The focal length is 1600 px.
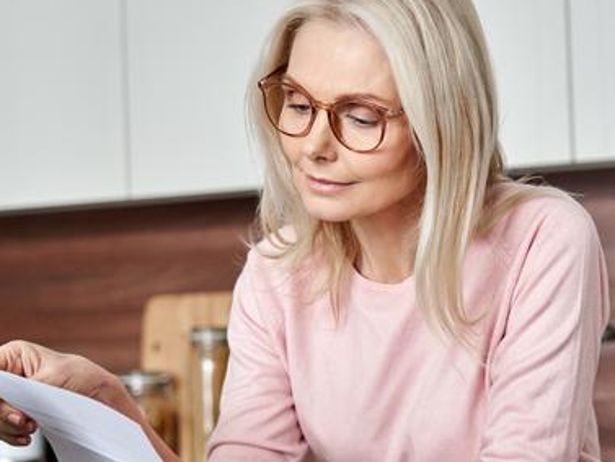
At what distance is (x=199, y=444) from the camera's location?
10.9 ft

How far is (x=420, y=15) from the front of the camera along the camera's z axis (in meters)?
1.71

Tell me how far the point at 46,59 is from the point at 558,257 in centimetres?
196

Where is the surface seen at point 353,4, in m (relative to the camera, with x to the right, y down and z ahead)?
(0.05, -0.24, 1.73)

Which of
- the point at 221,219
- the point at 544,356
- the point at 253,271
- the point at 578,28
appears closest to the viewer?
the point at 544,356

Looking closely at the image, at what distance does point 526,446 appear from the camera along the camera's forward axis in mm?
1588

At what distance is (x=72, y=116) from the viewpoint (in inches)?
133

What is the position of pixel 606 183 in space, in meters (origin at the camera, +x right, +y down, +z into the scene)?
(0.60, -0.09, 3.23)

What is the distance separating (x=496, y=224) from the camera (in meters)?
1.77

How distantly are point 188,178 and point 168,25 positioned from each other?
32 cm

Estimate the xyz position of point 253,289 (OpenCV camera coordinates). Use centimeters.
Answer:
(-6, 7, 190)

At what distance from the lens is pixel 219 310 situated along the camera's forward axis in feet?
11.4

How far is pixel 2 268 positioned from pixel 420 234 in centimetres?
221

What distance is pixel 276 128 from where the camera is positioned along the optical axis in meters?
1.83

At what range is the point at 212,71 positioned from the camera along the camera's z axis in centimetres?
326

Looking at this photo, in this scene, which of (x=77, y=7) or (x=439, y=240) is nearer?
(x=439, y=240)

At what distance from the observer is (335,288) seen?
185cm

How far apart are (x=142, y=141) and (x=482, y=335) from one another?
1.69m

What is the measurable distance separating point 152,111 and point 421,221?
64.6 inches

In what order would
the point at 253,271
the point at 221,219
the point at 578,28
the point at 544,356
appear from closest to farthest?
the point at 544,356 < the point at 253,271 < the point at 578,28 < the point at 221,219

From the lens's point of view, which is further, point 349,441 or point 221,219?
point 221,219

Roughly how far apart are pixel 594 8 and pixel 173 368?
1199 mm

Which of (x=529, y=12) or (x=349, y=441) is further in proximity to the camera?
(x=529, y=12)
